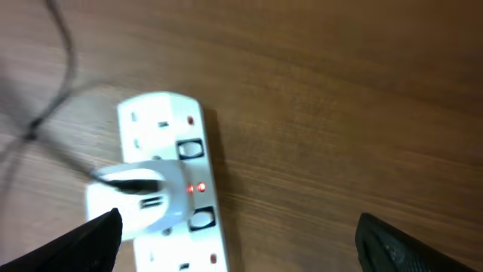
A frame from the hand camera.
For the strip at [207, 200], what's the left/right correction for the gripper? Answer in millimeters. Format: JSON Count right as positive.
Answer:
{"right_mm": -25}
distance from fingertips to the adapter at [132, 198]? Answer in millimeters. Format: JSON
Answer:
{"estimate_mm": 91}
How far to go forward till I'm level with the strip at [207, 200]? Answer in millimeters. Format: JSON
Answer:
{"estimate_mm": 80}
